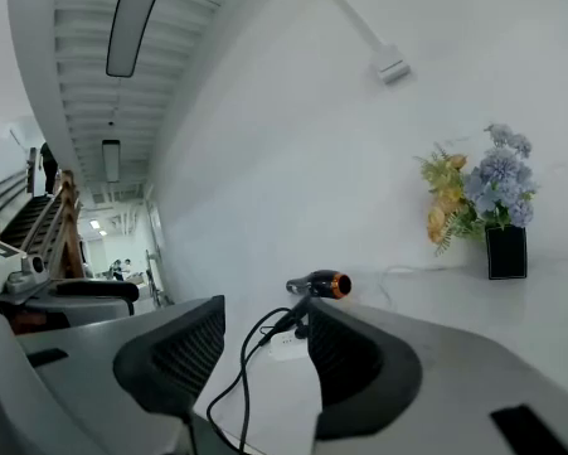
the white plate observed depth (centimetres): not visible
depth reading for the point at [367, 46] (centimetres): 44.1
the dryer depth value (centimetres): 50.0
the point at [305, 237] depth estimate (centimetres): 80.2
